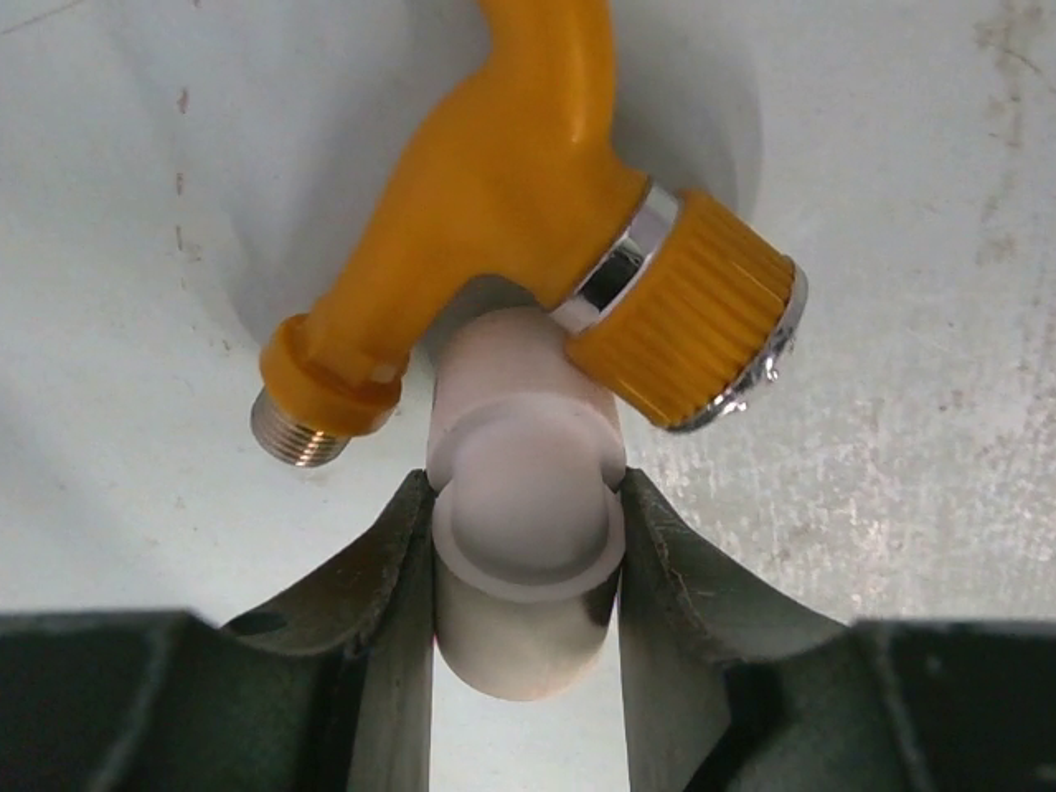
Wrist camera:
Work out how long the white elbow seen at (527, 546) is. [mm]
72 millimetres
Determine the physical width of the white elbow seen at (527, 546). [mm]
31 millimetres
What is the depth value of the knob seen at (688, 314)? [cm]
11.1 centimetres
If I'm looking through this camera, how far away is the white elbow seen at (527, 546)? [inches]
4.4 inches
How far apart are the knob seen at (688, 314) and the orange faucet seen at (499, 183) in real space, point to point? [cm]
3.6 centimetres
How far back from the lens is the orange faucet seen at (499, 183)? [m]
0.109 metres
